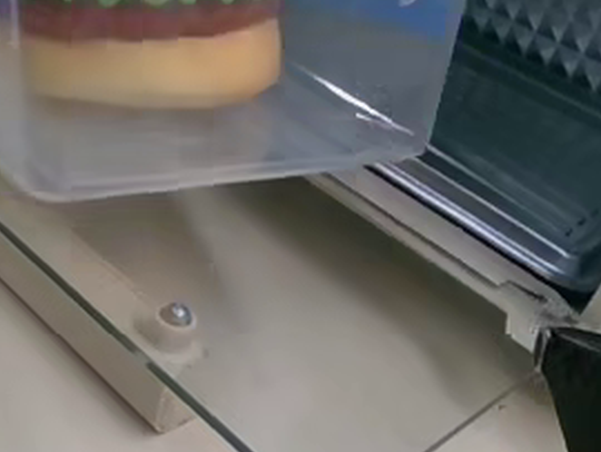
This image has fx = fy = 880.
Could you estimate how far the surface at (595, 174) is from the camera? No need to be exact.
Approximately 421mm.
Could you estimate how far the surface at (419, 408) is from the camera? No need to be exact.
Approximately 291mm.
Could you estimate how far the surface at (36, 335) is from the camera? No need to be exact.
Approximately 267mm.
